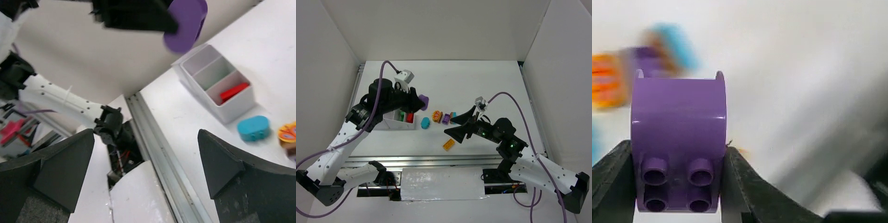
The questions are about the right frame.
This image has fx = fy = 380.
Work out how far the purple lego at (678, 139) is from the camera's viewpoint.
131 mm
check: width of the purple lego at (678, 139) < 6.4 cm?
yes
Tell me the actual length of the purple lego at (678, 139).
51 mm
